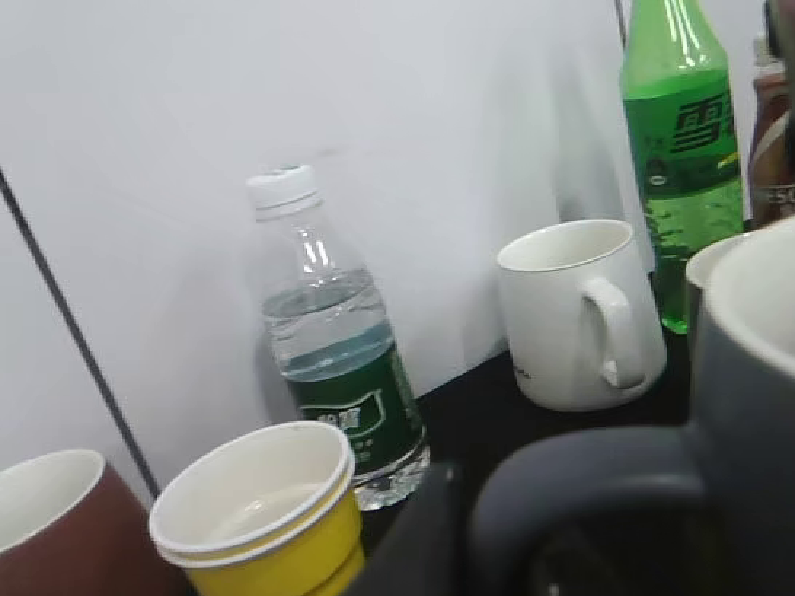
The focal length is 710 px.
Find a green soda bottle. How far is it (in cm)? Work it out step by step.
Pixel: (679, 139)
Edge pixels: (635, 170), (739, 157)
Size in the image = √((739 - 635)² + (170 - 157)²) = 105 px
Real size ≈ 5.7 cm
Depth = focal length × real size / size in the image = 710 × 5.7 / 105 = 38.5 cm
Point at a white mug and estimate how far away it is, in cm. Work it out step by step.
Pixel: (577, 314)
Edge pixels: (507, 333), (653, 300)
Size in the image = √((653 - 507)² + (333 - 300)²) = 150 px
Real size ≈ 8.2 cm
Depth = focal length × real size / size in the image = 710 × 8.2 / 150 = 38.8 cm
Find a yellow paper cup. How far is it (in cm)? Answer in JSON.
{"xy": [270, 531], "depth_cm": 21.9}
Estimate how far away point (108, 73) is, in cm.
33.7
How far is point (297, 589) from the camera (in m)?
0.232
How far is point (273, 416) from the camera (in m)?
0.406
